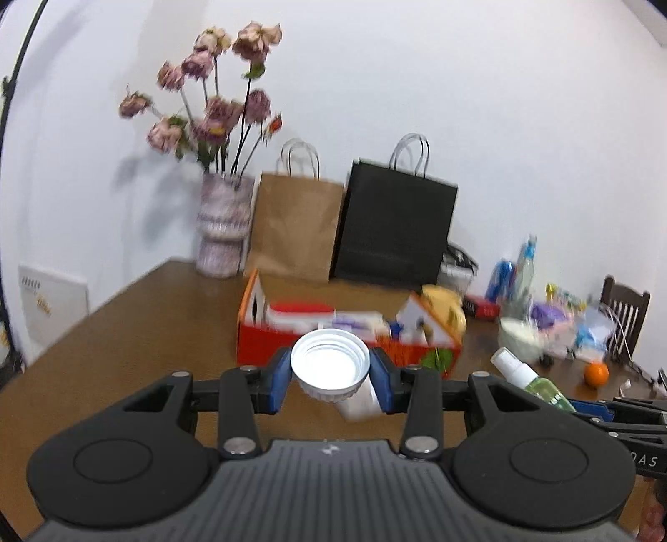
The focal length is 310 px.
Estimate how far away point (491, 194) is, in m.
0.797
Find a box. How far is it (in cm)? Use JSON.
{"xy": [258, 341], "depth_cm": 38.2}
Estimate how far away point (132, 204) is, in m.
0.744
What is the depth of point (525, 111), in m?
0.718
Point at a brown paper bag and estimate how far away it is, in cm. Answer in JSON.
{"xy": [297, 211], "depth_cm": 72.7}
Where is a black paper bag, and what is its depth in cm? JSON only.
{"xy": [394, 215], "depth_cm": 69.6}
